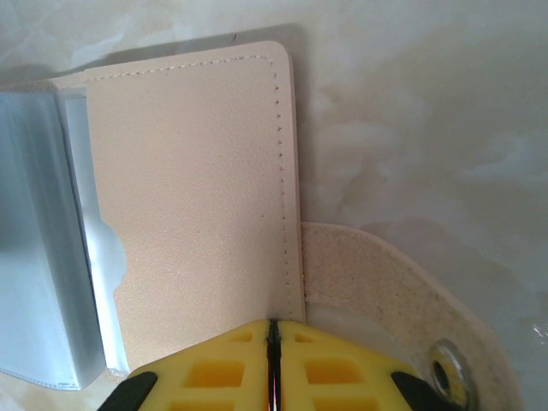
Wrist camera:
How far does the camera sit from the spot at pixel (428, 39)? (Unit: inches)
The depth of the spot at pixel (428, 39) is 2.6 inches.
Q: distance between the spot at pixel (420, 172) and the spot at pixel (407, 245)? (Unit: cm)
Going straight from the spot at pixel (420, 172) to the spot at pixel (407, 245) covers 1.7 centimetres.
